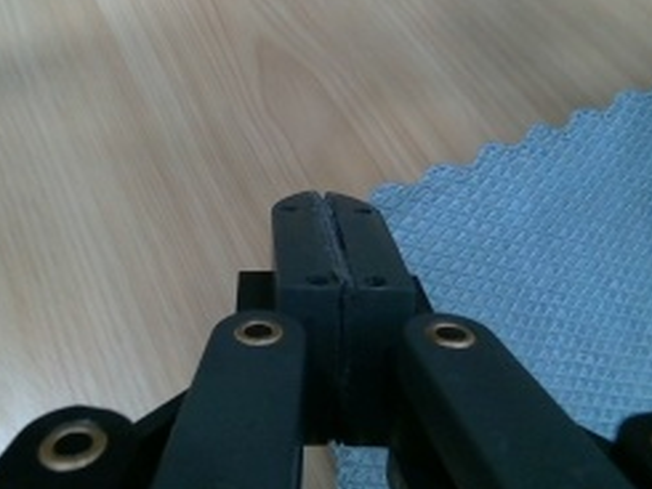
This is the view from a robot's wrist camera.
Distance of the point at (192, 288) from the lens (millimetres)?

152 millimetres

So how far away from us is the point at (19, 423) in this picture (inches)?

5 inches

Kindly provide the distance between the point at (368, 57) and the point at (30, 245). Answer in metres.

0.13 metres

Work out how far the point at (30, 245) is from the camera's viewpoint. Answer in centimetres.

15 centimetres

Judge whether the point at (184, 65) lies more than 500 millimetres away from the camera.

no

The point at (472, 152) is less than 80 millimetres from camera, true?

no

